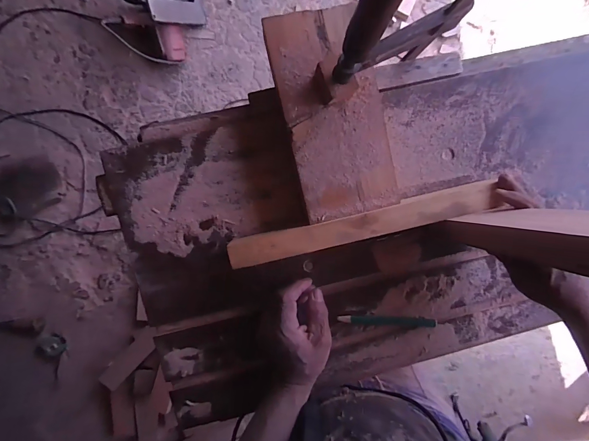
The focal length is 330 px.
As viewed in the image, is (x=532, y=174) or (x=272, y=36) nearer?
(x=272, y=36)

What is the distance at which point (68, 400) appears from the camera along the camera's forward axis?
4.079 feet

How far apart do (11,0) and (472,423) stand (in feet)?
7.458

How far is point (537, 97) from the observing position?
0.467 metres

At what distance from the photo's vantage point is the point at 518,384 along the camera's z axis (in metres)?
1.322

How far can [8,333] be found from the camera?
1.202 meters

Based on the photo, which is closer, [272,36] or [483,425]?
[272,36]

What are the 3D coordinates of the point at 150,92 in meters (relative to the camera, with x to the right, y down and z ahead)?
(-0.508, -0.455, 1.220)

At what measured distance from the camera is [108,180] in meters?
0.440

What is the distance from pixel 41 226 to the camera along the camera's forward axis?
46.93 inches

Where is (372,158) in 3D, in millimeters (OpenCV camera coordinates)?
(97, -76, 409)

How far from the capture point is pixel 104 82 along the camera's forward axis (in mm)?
1204

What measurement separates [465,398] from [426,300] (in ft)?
3.844

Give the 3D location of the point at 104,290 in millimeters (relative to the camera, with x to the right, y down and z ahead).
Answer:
(-683, 255, 1231)

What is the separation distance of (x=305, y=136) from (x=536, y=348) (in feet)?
4.823

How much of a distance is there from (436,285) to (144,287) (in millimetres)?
404

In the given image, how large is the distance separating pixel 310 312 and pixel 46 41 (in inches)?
53.79

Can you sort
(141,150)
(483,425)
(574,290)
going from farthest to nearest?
(483,425), (141,150), (574,290)

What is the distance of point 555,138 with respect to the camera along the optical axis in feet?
1.550

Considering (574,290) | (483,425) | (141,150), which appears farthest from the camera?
(483,425)

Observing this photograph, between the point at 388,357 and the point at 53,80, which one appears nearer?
the point at 388,357

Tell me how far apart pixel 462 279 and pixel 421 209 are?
15.4 centimetres

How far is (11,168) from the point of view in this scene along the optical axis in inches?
46.61
